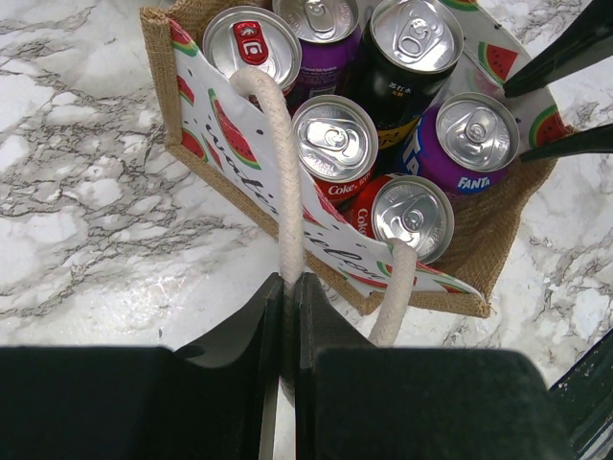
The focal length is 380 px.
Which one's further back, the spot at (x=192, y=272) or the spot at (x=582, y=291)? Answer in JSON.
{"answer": "spot at (x=582, y=291)"}
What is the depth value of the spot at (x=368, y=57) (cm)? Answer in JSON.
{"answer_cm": 20.8}
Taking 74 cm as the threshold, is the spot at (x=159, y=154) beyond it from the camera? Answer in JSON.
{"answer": false}
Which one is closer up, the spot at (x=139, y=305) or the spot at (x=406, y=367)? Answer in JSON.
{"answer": "spot at (x=406, y=367)"}
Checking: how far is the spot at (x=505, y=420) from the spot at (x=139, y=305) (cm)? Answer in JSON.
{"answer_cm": 29.5}
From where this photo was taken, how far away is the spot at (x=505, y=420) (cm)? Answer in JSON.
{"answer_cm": 3.1}
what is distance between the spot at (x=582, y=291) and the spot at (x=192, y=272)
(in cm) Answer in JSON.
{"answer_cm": 39.1}
